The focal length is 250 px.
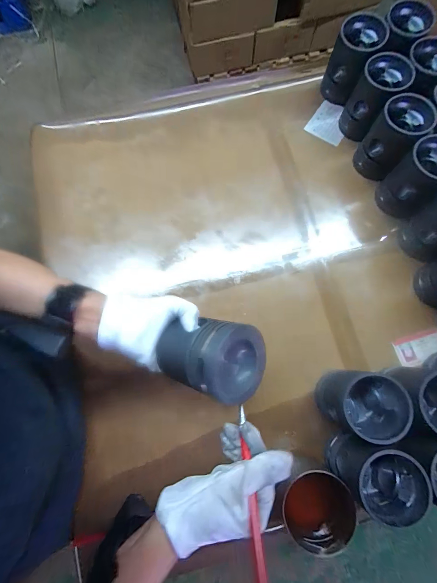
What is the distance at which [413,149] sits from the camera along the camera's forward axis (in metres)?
0.455

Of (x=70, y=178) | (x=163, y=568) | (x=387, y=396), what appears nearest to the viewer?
(x=163, y=568)

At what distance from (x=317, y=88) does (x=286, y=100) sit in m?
0.078

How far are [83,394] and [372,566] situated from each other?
69.45 inches

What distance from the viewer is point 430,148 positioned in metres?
0.473

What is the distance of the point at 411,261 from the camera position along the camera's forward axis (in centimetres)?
50.3

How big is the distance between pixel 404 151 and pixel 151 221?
494 millimetres

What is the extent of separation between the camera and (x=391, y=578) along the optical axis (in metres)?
1.278

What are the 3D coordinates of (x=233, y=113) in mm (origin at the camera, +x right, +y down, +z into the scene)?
(35, -419, 625)

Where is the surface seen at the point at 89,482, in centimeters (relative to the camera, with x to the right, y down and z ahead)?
(-21.1, 31.4, 39.1)

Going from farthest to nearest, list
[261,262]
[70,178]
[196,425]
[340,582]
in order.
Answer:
[340,582] > [70,178] > [261,262] > [196,425]

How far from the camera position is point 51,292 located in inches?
12.19

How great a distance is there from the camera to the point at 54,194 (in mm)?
553

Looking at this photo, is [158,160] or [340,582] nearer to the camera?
[158,160]

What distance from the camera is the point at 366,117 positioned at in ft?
1.840

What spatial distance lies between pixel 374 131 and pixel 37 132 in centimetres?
71.0

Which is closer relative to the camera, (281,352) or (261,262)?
(281,352)

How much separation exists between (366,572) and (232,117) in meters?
2.058

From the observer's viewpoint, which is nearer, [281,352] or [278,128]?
[281,352]

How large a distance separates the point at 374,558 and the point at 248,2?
2.961m

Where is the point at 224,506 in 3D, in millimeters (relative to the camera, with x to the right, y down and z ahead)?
(5, 195, 215)

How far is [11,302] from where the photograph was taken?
0.296m

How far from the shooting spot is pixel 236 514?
0.694 feet
